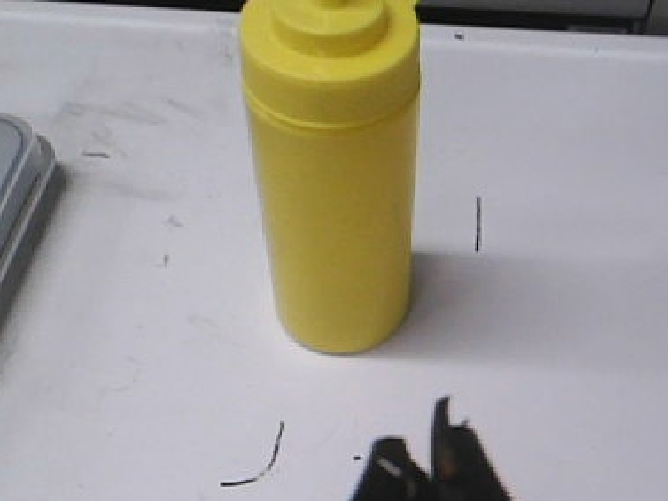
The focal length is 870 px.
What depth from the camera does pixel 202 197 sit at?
1.514ft

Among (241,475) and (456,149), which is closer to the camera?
(241,475)

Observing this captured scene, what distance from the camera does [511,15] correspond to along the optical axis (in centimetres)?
54.9

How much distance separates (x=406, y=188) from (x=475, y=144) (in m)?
0.162

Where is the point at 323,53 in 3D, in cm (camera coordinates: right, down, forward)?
(-0.3, -6.2, 27.8)

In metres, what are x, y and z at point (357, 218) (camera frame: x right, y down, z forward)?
(0.009, -0.012, 0.324)

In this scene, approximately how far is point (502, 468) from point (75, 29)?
0.372m

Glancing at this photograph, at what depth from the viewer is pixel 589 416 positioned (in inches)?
14.63

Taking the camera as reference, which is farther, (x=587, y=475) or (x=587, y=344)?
(x=587, y=344)

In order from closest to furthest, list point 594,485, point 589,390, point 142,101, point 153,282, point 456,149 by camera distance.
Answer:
point 594,485, point 589,390, point 153,282, point 456,149, point 142,101

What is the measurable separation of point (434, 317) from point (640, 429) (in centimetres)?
10.5

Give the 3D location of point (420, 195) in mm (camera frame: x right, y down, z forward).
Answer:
(46, -29, 458)

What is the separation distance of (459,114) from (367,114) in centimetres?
22.2

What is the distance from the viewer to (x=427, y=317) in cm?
40.8

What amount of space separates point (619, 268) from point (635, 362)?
0.055 m

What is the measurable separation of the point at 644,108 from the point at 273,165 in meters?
0.277

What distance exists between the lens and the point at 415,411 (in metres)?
0.378

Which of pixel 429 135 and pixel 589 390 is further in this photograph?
pixel 429 135

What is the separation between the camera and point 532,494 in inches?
13.82

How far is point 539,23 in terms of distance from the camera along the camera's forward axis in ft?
1.813

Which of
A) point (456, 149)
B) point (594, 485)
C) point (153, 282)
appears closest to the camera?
point (594, 485)

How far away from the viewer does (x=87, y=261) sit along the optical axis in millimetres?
435

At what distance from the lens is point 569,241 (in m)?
0.434
